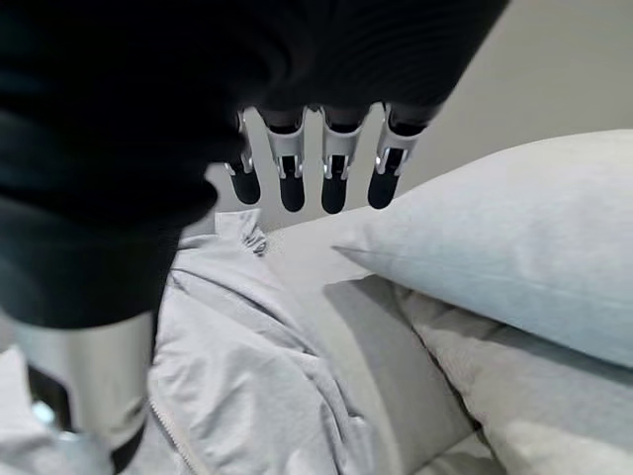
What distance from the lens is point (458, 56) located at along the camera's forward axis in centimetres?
7.0

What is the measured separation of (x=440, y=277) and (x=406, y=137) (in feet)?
0.605

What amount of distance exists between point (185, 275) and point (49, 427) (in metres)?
0.330

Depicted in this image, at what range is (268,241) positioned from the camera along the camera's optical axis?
0.476m

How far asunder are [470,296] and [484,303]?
0.44 inches

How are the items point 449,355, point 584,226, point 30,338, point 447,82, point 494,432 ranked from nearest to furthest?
point 30,338 → point 447,82 → point 584,226 → point 494,432 → point 449,355

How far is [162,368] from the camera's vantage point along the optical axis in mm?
288

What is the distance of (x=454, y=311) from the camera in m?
0.362

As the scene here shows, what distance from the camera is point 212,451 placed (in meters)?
0.261

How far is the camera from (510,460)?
9.56 inches

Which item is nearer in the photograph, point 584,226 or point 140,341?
point 140,341

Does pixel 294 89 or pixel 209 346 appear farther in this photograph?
pixel 209 346

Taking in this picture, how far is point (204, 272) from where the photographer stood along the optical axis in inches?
15.07

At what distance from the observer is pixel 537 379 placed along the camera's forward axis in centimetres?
25.2

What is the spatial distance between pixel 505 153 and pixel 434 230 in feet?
0.297

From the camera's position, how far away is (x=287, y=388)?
0.305 metres

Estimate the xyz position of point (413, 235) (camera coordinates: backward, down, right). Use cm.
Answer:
(-29.4, -1.7, 10.6)

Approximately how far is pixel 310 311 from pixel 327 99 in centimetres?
34.8

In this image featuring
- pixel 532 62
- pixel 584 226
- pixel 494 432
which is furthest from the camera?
pixel 532 62

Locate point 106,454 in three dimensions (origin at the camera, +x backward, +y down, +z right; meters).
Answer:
(-0.064, 0.041, -0.040)

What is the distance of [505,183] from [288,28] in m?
0.253

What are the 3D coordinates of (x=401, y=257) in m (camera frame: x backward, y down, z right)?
(-0.306, 0.005, 0.097)

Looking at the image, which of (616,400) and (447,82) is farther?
(616,400)
